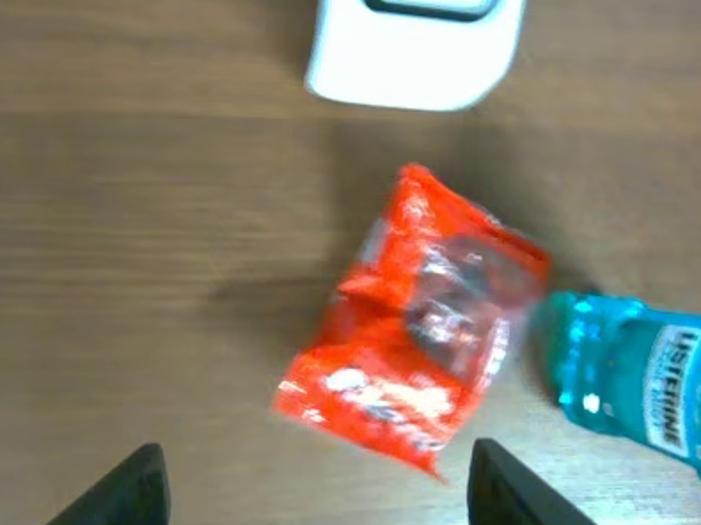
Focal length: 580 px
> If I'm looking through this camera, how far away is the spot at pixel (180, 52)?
approximately 0.304 m
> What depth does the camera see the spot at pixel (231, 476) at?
approximately 0.308 m
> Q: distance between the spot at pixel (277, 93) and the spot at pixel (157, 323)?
approximately 0.140 m
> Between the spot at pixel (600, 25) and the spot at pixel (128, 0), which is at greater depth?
the spot at pixel (600, 25)
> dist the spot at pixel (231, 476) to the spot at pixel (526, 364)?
approximately 0.181 m
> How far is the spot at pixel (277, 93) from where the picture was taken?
approximately 0.314 m
